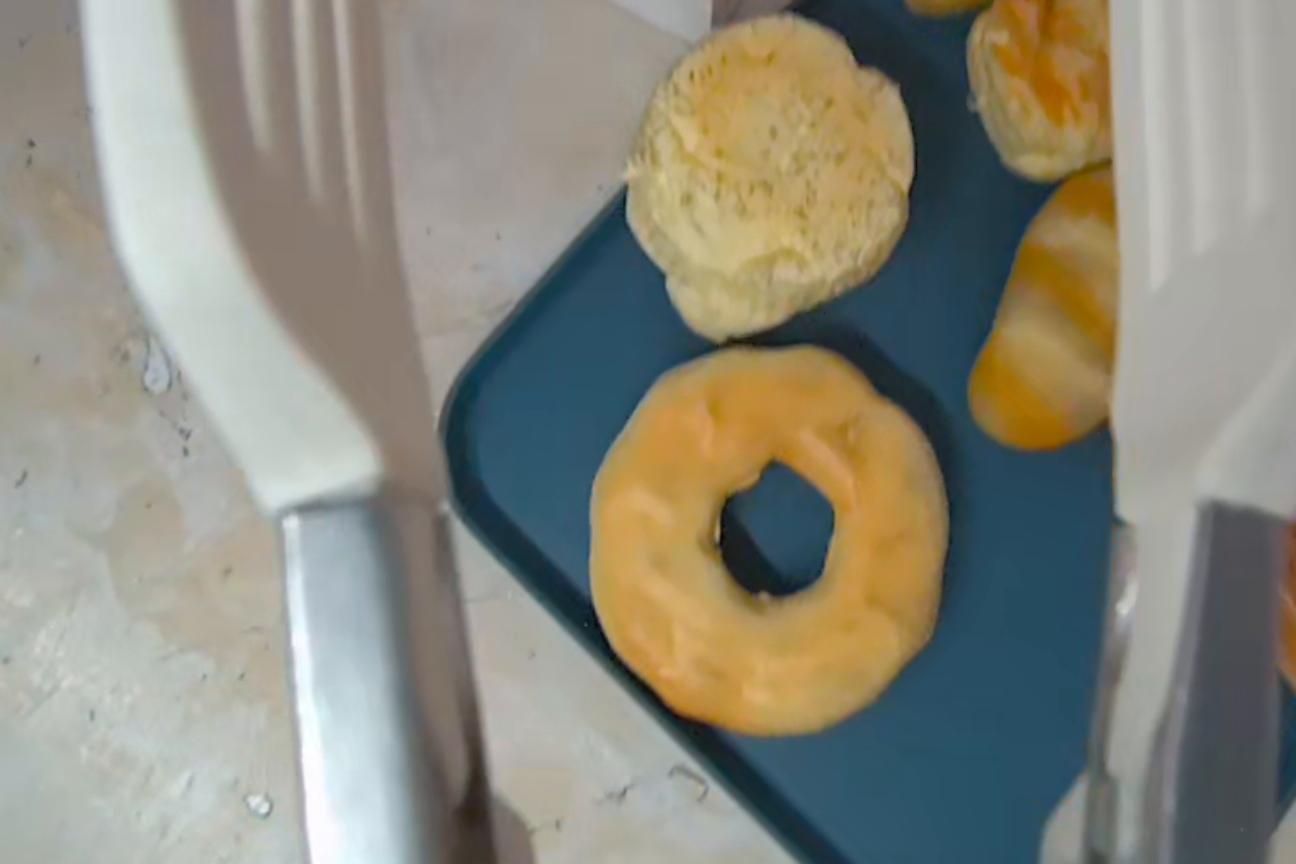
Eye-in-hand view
The estimated width of the doughnut near (x=758, y=664) is 103 millimetres.
The camera sees the doughnut near (x=758, y=664) at a depth of 322 millimetres.
